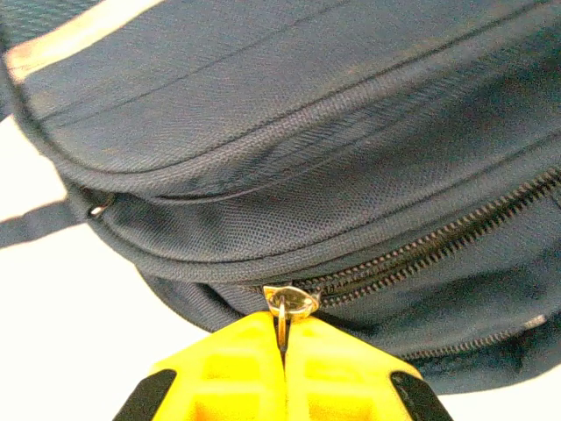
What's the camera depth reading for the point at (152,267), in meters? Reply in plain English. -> Around 0.102 m.
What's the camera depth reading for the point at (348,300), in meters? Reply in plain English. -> Around 0.099 m.
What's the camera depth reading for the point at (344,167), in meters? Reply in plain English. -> Around 0.088 m.
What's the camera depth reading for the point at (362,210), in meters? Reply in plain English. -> Around 0.088 m.
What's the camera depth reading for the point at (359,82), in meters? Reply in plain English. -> Around 0.079 m.
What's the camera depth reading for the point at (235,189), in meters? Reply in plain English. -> Around 0.093 m.
